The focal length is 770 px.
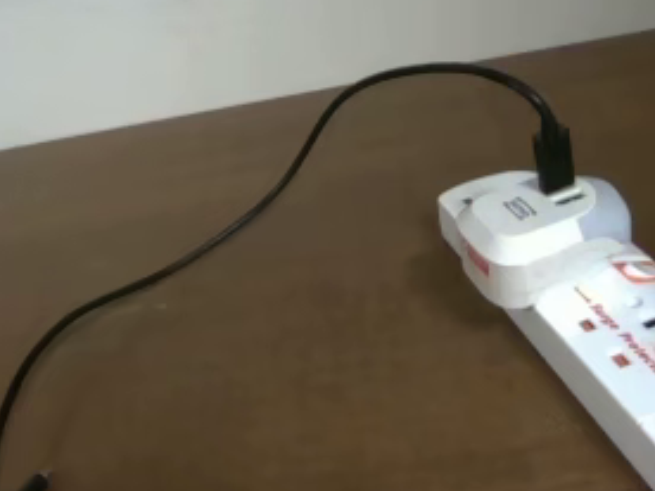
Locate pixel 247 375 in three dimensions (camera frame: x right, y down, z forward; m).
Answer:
(-0.037, 0.060, 0.365)

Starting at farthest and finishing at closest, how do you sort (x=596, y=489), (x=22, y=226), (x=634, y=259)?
1. (x=22, y=226)
2. (x=634, y=259)
3. (x=596, y=489)

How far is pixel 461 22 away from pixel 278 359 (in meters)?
0.344

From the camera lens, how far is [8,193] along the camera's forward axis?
1.851ft

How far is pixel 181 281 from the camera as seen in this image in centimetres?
43.5

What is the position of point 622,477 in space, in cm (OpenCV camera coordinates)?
(10.6, 8.3, 28.8)

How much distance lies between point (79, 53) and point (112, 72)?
0.029 m

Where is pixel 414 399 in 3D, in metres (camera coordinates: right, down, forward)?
(0.036, 0.065, 0.335)

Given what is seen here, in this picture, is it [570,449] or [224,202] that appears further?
[224,202]

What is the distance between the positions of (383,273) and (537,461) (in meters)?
0.137

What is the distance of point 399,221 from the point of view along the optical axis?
1.468ft

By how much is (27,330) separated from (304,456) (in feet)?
0.618

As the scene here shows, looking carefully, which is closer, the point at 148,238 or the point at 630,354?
the point at 630,354

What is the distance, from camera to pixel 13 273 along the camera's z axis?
473 mm

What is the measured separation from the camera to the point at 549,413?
12.50 inches

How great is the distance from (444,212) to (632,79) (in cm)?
22.9

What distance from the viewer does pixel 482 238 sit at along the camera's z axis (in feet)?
1.084

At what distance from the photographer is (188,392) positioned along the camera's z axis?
363mm

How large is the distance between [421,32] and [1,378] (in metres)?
0.391

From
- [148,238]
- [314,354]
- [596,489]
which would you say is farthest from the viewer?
[148,238]

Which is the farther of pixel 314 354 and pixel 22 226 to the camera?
pixel 22 226

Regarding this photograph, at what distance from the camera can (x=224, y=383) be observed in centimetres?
36.3

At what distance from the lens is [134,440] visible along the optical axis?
0.343 metres
